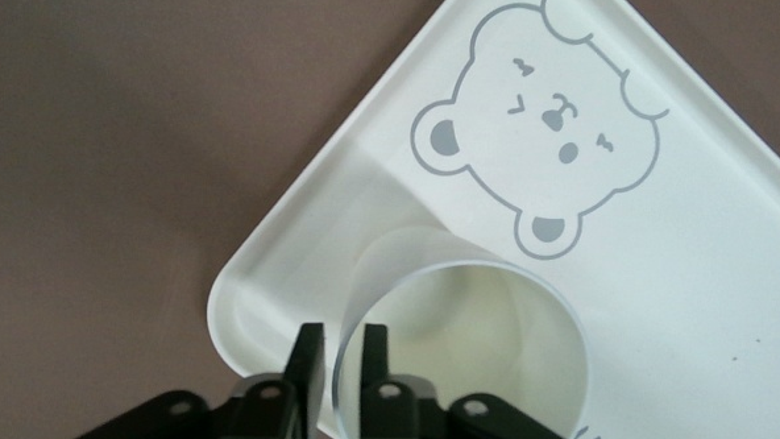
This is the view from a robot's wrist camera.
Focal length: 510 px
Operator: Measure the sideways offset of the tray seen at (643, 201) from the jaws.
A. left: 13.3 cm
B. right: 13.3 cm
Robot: B. right: 13.3 cm
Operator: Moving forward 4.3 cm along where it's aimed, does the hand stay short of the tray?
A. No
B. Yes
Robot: B. Yes
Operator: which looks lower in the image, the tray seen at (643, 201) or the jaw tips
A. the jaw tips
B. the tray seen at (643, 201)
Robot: A. the jaw tips
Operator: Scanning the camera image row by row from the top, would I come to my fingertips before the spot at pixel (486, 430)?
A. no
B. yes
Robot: B. yes
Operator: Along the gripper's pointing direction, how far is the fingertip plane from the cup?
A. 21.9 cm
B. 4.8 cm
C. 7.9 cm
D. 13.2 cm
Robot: B. 4.8 cm
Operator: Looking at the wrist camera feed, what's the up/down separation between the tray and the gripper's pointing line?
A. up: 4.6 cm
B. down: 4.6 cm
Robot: A. up: 4.6 cm
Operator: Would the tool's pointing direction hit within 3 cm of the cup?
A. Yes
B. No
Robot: B. No
